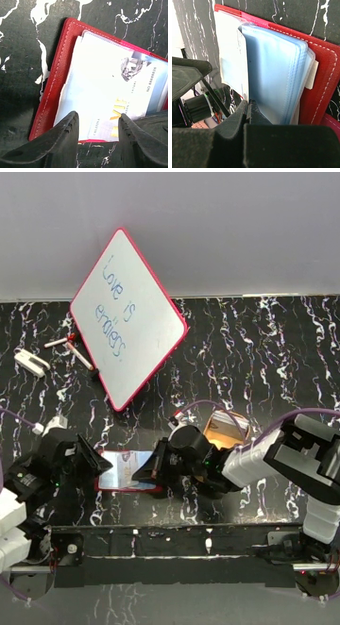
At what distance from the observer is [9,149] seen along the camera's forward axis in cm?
15.9

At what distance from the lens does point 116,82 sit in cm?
18.4

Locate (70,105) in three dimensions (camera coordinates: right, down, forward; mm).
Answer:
(-11, 18, 170)

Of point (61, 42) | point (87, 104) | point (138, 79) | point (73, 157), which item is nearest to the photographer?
point (73, 157)

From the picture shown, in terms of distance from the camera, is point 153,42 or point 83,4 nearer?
point 83,4

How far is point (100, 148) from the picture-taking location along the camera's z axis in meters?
0.215

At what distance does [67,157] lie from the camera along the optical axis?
0.330 feet

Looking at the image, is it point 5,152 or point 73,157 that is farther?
point 5,152

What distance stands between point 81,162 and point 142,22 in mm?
152

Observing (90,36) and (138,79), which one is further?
(138,79)

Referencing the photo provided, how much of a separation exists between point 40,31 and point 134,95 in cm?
11.0

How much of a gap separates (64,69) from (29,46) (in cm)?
3.2

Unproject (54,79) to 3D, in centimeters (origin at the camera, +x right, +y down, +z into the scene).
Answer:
(-2.2, -0.3, 15.8)

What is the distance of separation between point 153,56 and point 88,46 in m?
0.079

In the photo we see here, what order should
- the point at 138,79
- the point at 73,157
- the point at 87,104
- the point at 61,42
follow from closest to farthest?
1. the point at 73,157
2. the point at 61,42
3. the point at 87,104
4. the point at 138,79

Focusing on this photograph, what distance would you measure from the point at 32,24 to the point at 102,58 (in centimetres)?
6.1

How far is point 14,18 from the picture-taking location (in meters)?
0.132

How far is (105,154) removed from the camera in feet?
0.735

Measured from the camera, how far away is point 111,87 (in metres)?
0.183

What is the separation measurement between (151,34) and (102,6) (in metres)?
0.067

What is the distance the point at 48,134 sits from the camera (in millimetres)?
98

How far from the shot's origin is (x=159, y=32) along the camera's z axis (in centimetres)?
20.6

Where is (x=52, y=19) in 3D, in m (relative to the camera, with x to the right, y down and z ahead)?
(-0.022, -0.045, 0.144)
